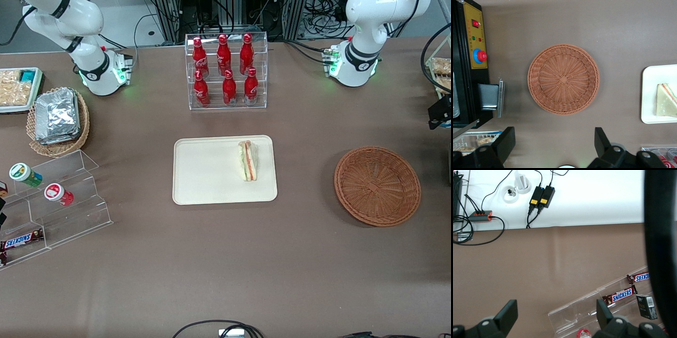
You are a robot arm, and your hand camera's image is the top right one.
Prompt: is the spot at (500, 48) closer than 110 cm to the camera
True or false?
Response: true

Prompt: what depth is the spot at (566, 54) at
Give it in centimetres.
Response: That's 56.9 cm.

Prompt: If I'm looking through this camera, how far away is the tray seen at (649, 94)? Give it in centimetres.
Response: That's 60.2 cm.

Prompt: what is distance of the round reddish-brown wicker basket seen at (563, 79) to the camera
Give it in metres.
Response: About 0.591 m.

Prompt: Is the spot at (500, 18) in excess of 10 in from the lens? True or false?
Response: true

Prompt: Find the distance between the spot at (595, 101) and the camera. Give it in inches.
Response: Estimated at 24.4 in.

